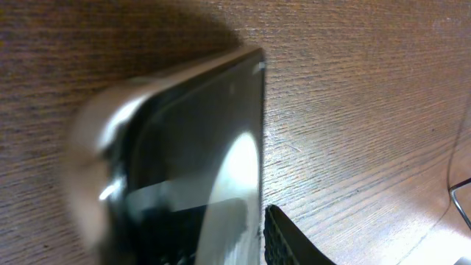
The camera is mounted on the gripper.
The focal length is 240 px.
[request] Is the phone near column 163, row 168 less than 7 cm away from the gripper tips or not?
[reply] Yep
